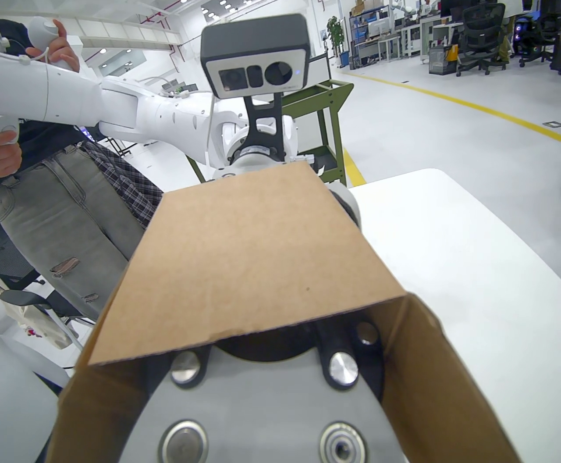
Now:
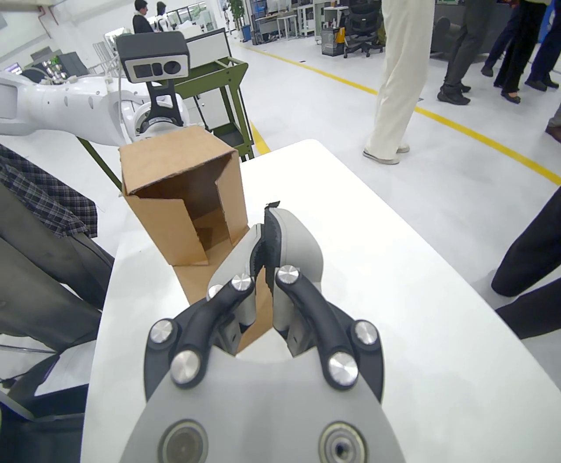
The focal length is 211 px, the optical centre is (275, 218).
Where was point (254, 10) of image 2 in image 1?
[354, 36]
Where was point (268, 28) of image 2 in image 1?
[368, 52]
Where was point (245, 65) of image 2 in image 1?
[350, 85]
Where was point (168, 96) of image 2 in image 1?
[272, 119]
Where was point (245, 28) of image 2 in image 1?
[344, 54]
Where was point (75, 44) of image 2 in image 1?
[196, 77]
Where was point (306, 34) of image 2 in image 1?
[410, 54]
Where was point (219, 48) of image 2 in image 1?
[319, 73]
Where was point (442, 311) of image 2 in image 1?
out of view
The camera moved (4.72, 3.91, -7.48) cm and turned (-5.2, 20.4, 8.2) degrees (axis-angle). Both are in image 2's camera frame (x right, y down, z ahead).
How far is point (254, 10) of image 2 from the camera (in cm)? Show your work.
In image 1: (354, 36)
Lens distortion: too large to triangulate
Estimated depth ≈ 406.5 cm
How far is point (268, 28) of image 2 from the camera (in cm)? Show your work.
In image 1: (368, 52)
Lens distortion: too large to triangulate
Estimated depth ≈ 425.1 cm
